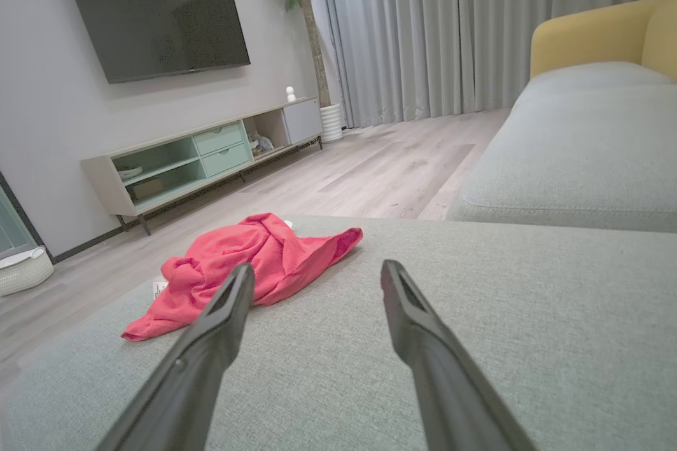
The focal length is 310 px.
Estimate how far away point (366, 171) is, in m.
2.094
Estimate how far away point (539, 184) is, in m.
0.506
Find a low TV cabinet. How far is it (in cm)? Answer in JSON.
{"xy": [204, 158], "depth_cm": 213.8}
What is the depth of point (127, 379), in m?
0.294
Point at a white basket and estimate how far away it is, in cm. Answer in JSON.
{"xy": [16, 270], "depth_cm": 154.0}
